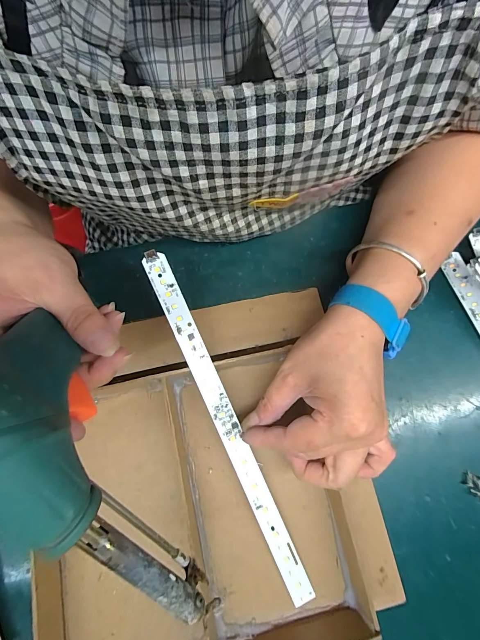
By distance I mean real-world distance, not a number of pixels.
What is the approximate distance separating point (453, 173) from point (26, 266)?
0.952 ft

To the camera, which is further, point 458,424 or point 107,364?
point 458,424

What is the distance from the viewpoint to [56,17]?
130 millimetres

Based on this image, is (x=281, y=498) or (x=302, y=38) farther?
(x=281, y=498)

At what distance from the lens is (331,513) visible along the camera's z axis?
0.836 feet

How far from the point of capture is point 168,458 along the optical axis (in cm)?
25.8

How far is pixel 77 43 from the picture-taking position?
0.138 meters

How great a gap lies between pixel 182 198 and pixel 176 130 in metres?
0.054

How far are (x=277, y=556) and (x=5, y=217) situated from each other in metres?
0.302

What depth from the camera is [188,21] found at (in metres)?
0.141

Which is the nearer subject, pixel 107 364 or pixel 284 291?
pixel 107 364

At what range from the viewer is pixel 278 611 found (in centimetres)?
24.0

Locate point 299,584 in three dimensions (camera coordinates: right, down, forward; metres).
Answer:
(0.045, 0.202, 0.243)

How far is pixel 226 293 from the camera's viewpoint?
296 mm

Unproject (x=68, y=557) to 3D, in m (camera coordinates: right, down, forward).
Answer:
(-0.131, 0.182, 0.243)

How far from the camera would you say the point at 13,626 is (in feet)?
0.762

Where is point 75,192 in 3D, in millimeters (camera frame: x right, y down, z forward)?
(-105, -82, 204)

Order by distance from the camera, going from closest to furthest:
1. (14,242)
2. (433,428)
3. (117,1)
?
(117,1)
(14,242)
(433,428)

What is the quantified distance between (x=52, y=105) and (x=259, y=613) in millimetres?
356

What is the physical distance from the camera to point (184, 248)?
0.305 meters

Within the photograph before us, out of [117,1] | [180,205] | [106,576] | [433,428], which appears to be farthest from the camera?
[433,428]

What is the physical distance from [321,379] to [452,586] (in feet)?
0.705

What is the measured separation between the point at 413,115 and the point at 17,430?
0.243 m
